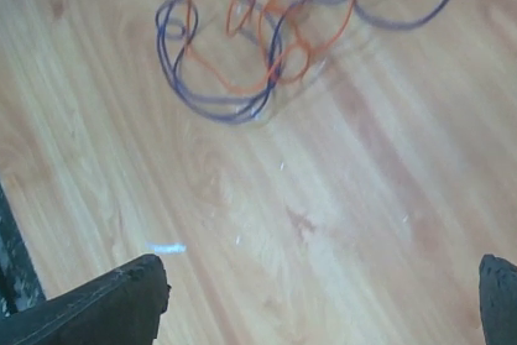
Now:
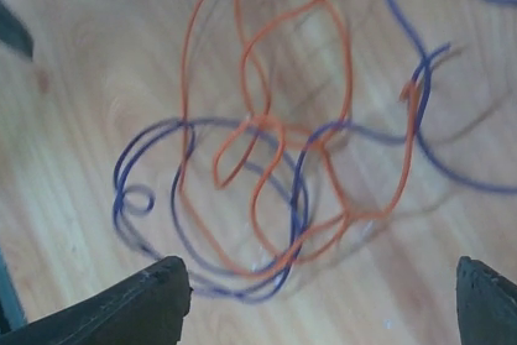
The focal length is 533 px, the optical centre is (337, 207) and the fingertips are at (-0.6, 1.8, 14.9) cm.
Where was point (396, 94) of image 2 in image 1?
out of view
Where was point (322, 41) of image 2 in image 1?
out of view
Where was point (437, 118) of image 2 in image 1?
out of view
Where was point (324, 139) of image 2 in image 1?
[293, 14]
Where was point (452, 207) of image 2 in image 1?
[375, 43]
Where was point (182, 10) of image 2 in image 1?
out of view
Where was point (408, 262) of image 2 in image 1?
[349, 83]
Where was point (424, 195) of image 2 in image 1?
[358, 39]
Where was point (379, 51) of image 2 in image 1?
out of view
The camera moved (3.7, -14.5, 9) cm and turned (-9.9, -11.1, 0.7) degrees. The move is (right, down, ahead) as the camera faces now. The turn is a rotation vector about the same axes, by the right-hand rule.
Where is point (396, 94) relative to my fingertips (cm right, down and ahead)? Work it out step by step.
In image 1: out of view, so can't triangulate
Estimated depth ≈ 19.0 cm
Right of the camera = (x − centre x) × depth ÷ focal length = (396 − 337) × 19.0 ÷ 533 = 2.1 cm
Down from the camera = (y − centre y) × depth ÷ focal length = (94 − 207) × 19.0 ÷ 533 = -4.0 cm
From the fingertips = (right, down, depth) − fingertips = (2.1, -4.0, 19.0) − (-0.6, 1.8, 14.9) = (2.7, -5.8, 4.1) cm
Would closing now pinch that exact spot? no
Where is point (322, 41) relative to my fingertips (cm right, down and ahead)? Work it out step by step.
In image 1: out of view, so can't triangulate
Estimated depth ≈ 20.4 cm
Right of the camera = (x − centre x) × depth ÷ focal length = (322 − 337) × 20.4 ÷ 533 = -0.6 cm
Down from the camera = (y − centre y) × depth ÷ focal length = (41 − 207) × 20.4 ÷ 533 = -6.4 cm
From the fingertips = (right, down, depth) − fingertips = (-0.6, -6.4, 20.4) − (-0.6, 1.8, 14.9) = (0.0, -8.2, 5.5) cm
Would closing now pinch that exact spot? no
